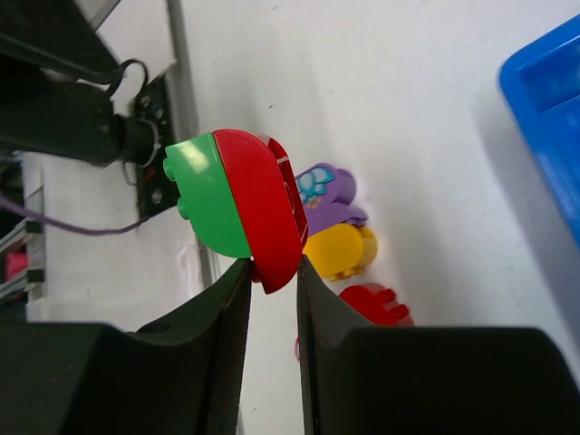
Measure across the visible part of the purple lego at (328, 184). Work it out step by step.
Real size ≈ 5.5 cm
Endpoints: (323, 163), (338, 223)
Apparent size = √((338 - 323)² + (223 - 163)²) = 62 px
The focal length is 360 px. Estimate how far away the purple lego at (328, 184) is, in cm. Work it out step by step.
Depth = focal length · real size / apparent size = 360 · 5.5 / 62 = 31.9 cm
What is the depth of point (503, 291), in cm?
25.2
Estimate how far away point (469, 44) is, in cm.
27.4
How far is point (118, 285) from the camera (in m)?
0.56
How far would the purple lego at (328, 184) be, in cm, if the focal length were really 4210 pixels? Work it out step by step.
Depth = focal length · real size / apparent size = 4210 · 5.5 / 62 = 373.5 cm
